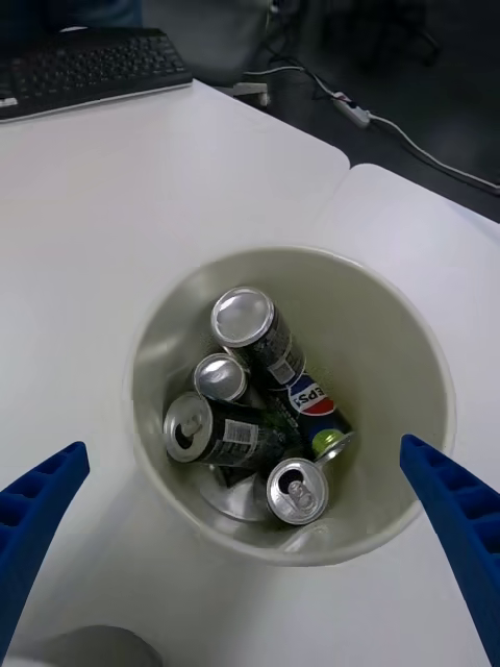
- the black keyboard at (93, 63) z-depth: 75 centimeters
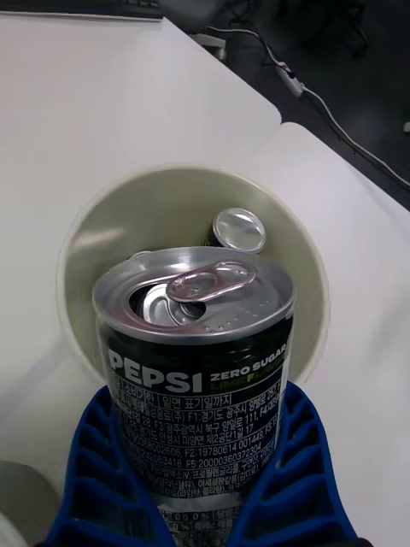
- the spot at pixel (301, 196) z-depth: 62 centimeters
